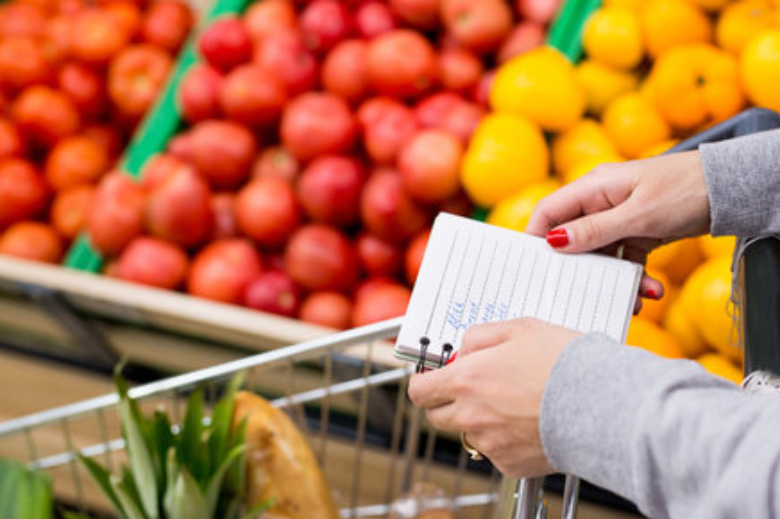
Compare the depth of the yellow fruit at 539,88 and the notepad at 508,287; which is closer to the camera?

Looks like the notepad.

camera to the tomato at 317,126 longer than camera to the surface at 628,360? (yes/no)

yes

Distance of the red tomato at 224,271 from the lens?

Roughly 107.2 centimeters from the viewpoint.

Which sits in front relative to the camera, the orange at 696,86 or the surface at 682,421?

The surface at 682,421 is nearer.

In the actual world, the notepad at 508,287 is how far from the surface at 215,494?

Straight line: 28.6 centimeters.

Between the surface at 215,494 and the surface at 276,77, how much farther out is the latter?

35.7 centimeters behind.

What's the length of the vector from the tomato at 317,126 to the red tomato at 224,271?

About 16.6 centimeters, straight-line.

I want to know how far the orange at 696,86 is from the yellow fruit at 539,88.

Close to 13.4 centimeters.

